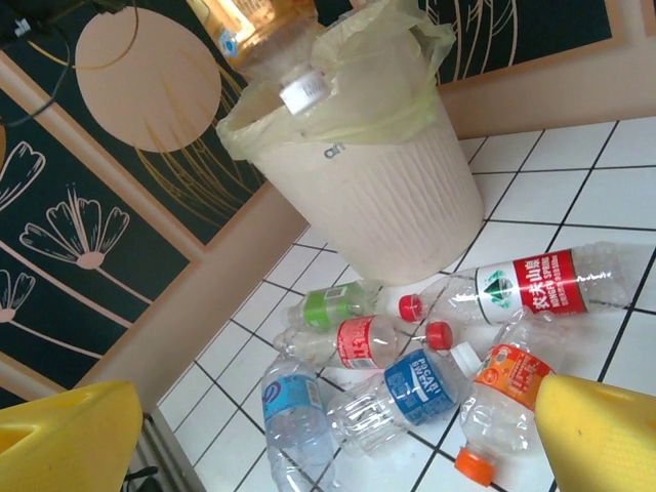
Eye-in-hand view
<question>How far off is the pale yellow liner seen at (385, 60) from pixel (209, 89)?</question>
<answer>Best guess: 53.4 centimeters.</answer>
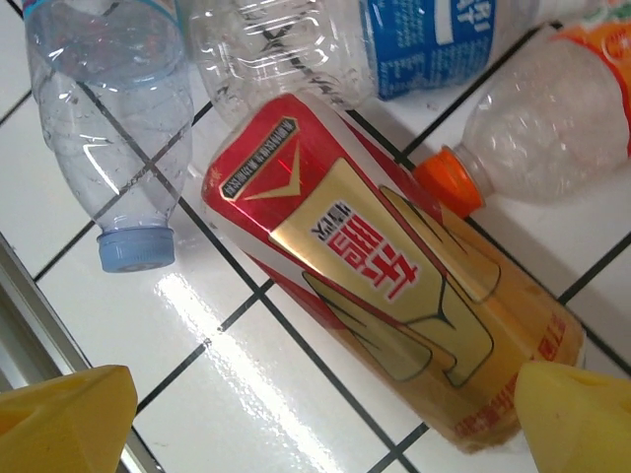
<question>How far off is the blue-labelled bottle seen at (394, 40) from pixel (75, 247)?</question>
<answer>Best guess: 20.4 centimeters.</answer>
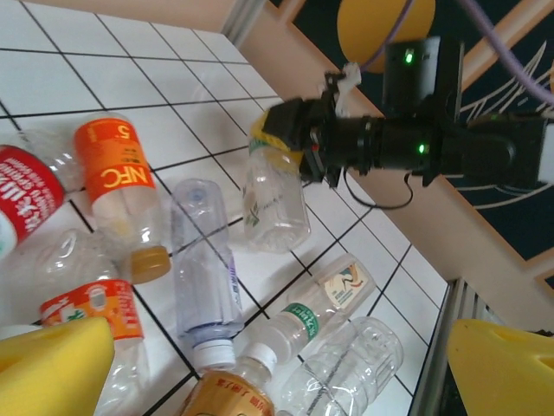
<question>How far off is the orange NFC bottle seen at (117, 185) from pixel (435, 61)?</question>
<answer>Best guess: 29.6 centimeters.</answer>
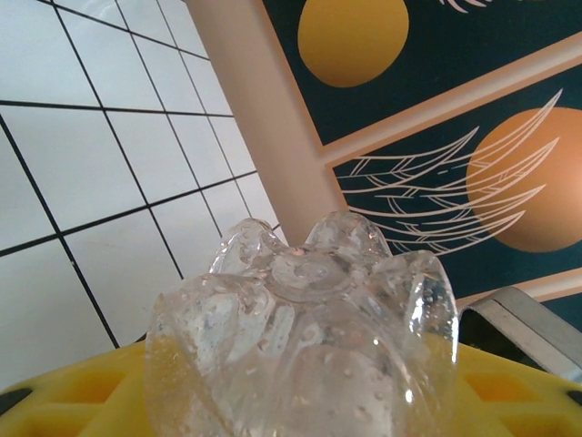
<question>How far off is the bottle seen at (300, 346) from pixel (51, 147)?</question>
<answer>Best guess: 29.4 centimeters.</answer>
